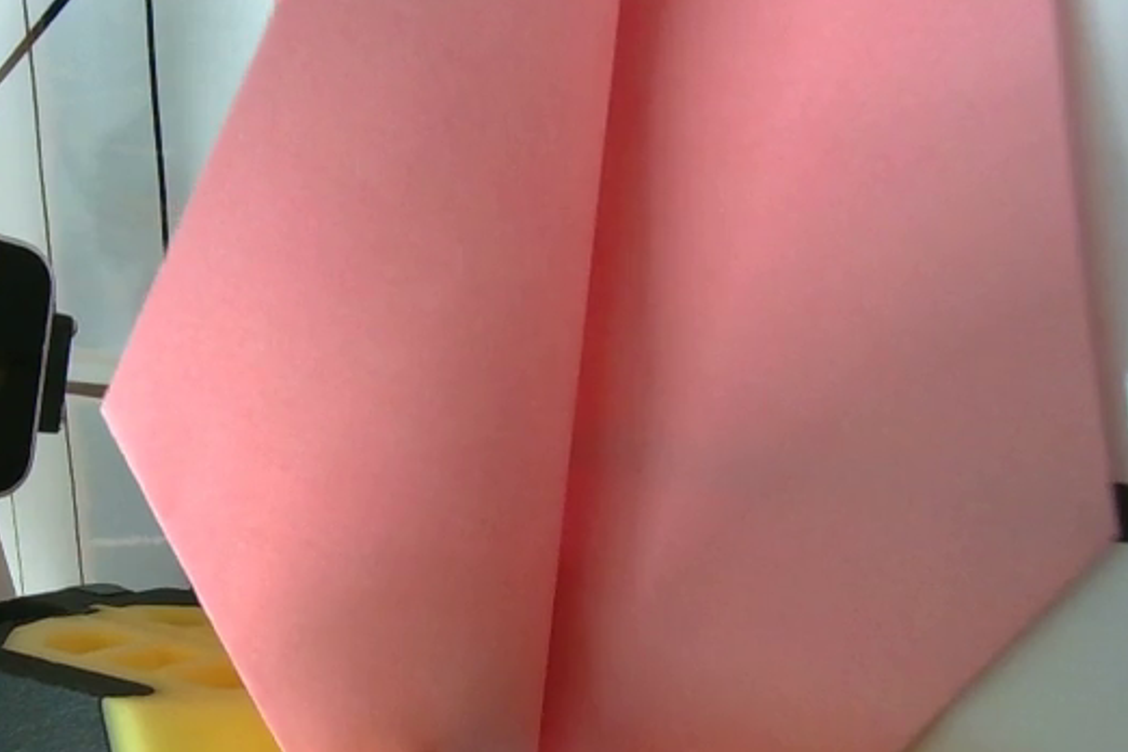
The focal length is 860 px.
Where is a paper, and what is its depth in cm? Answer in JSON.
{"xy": [800, 266], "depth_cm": 7.1}
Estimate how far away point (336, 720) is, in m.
0.10
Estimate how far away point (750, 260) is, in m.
0.07
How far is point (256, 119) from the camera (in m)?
0.09
